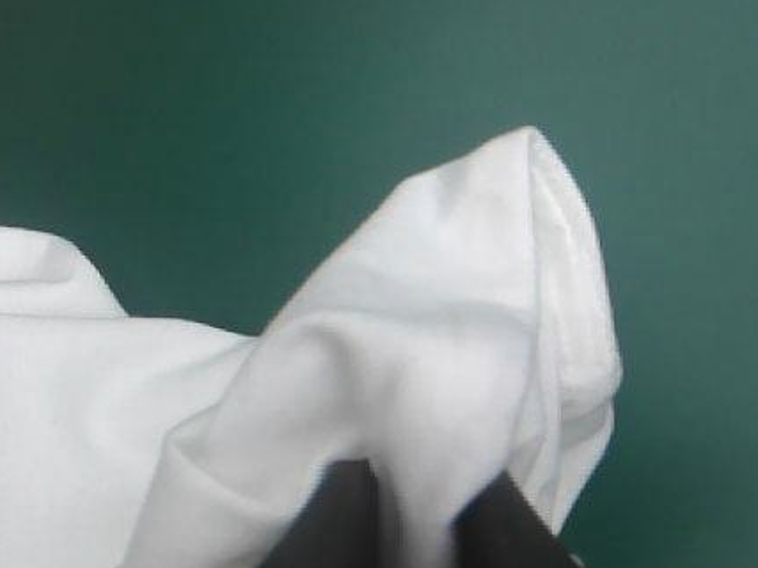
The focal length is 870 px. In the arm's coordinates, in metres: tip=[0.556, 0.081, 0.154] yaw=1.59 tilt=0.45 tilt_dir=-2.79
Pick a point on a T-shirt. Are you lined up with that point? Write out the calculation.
T-shirt: pixel (426, 355)
Going straight down, the gripper lands at: (416, 524)
Error right in the image ≈ 0.002 m
Error up in the image ≈ 0.023 m
Image right, in the arm's axes = (cos(yaw), sin(yaw)) = (cos(1.59), sin(1.59)) = (-0.019, 1.000)
Image up, in the arm's axes = (-sin(yaw), cos(yaw)) = (-1.000, -0.019)
Move = error right * image right + error up * image up = 0.002 * (-0.019, 1.000) + 0.023 * (-1.000, -0.019) = (-0.023, 0.002) m
Goal = tip + move = (0.556, 0.081) + (-0.023, 0.002) = (0.533, 0.083) m
Length of the move = sqrt((-0.023)^2 + 0.002^2) = 0.023 m
Lined up (within 0.02 m)? 0.023 >= 0.02, so no
